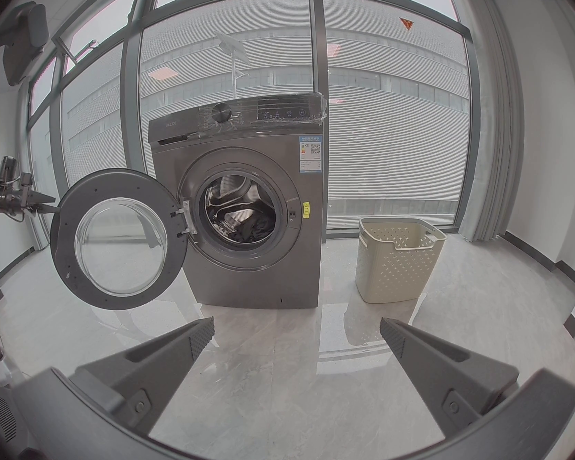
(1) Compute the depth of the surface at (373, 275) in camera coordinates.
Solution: 705 millimetres
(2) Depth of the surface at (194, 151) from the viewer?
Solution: 506 millimetres
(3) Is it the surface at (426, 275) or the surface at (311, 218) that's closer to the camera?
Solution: The surface at (311, 218)
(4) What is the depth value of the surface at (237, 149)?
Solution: 508 millimetres
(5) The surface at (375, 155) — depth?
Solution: 1162 millimetres
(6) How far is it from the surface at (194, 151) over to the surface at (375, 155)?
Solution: 1181 millimetres
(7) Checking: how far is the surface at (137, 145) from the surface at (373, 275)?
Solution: 1864 millimetres
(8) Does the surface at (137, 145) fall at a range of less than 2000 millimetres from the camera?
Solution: Yes
